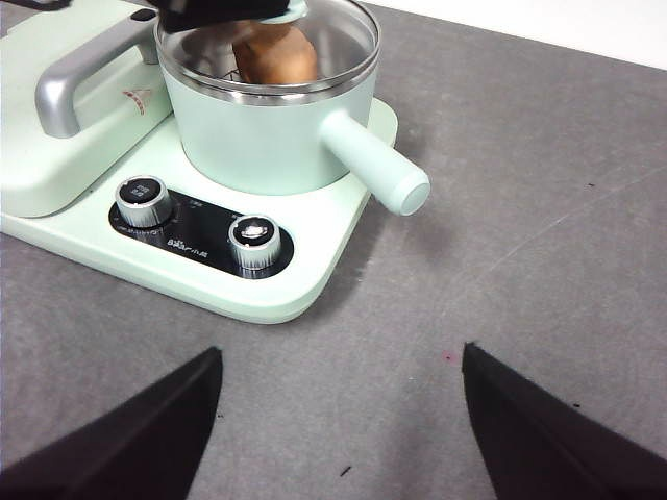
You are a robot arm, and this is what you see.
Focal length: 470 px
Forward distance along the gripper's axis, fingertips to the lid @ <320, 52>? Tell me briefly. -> 300 mm more.
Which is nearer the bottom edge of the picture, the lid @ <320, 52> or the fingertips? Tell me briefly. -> The fingertips are nearer the bottom of the picture than the lid @ <320, 52>.
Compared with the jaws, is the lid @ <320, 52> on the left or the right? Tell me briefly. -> Left, no doubt.
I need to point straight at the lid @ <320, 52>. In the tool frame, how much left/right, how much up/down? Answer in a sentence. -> It's 17 mm left and 82 mm up in the gripper's frame.
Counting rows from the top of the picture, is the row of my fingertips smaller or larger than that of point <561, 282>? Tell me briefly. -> The row number is larger for the fingertips.
